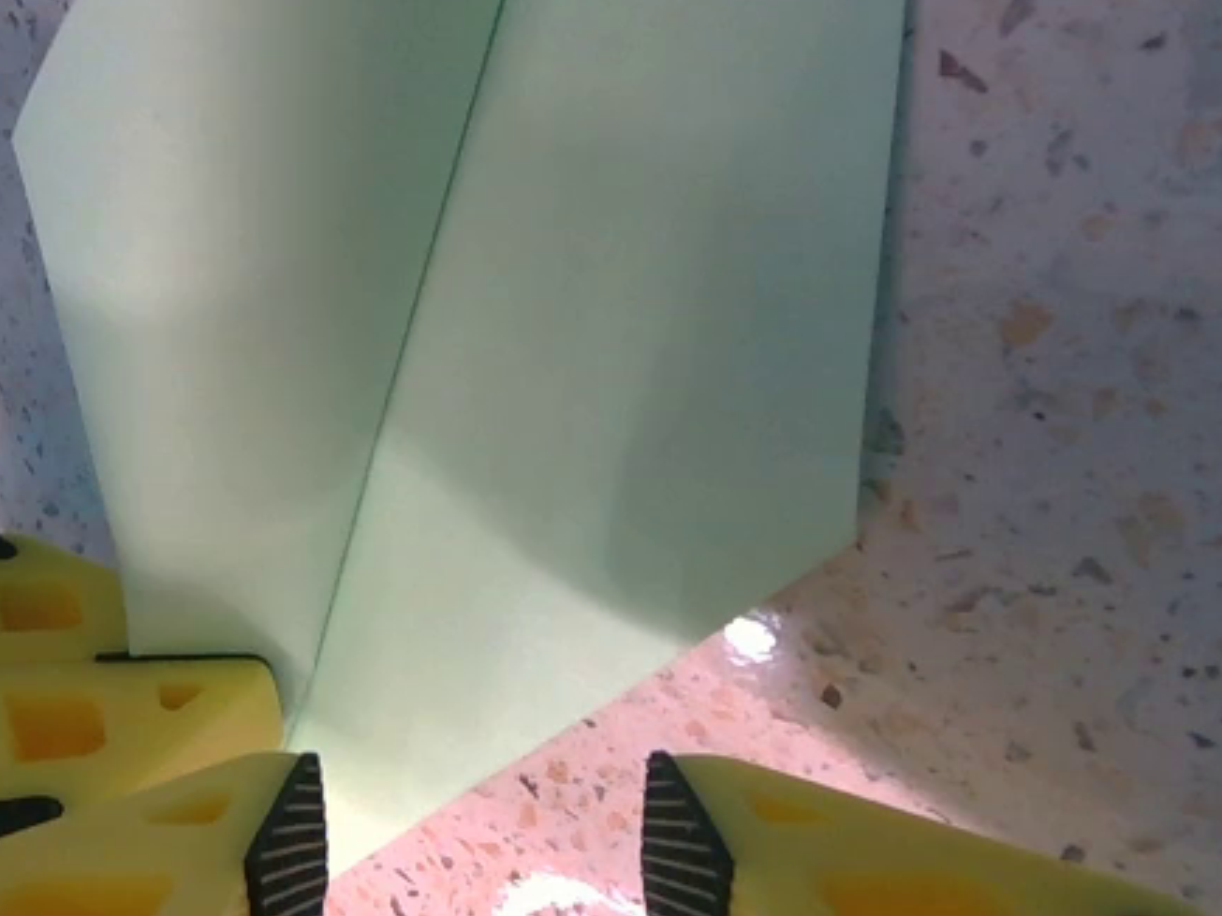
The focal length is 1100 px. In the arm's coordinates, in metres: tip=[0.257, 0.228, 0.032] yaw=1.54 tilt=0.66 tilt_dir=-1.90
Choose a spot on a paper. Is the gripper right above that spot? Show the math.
Paper: at (616, 436)
Spot straight below the gripper: (632, 678)
Offset right in the picture: about -0.003 m
Offset up in the picture: about 0.026 m
Picture right, in the arm's axes = (cos(yaw), sin(yaw)) = (cos(1.54), sin(1.54)) = (0.031, 1.000)
Picture up, in the arm's axes = (-sin(yaw), cos(yaw)) = (-1.000, 0.031)
Move = offset right * picture right + offset up * picture up = -0.003 * (0.031, 1.000) + 0.026 * (-1.000, 0.031) = (-0.026, -0.002) m
Goal = tip + move = (0.257, 0.228) + (-0.026, -0.002) = (0.231, 0.226) m
Length of the move = sqrt((-0.026)^2 + (-0.002)^2) = 0.026 m
Lined up (within 0.02 m)? 0.026 >= 0.02, so no
